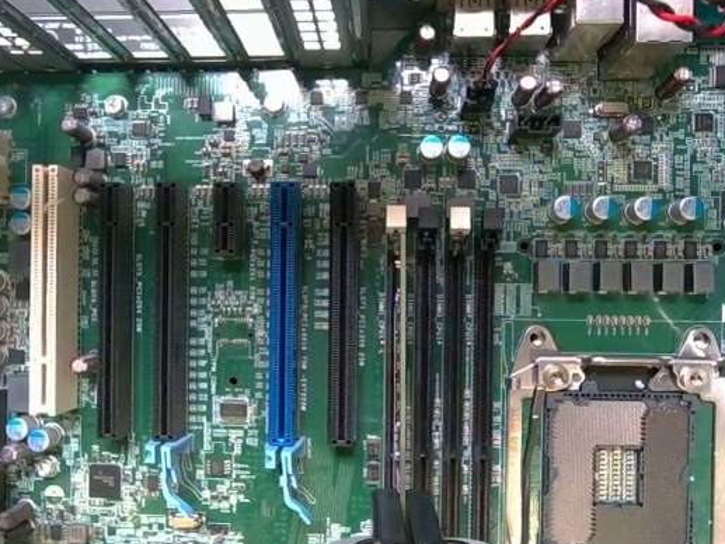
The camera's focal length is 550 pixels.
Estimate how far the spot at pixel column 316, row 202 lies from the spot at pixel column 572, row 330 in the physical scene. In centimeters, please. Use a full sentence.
The real-world distance between the spot at pixel column 572, row 330 and the spot at pixel column 316, row 202 is approximately 10.1 centimetres.
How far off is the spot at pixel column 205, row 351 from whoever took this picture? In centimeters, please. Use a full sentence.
From the viewpoint of this photo, the spot at pixel column 205, row 351 is 19.8 centimetres away.
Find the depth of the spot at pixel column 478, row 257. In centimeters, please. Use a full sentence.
In camera coordinates, the spot at pixel column 478, row 257 has a depth of 19.3 centimetres.
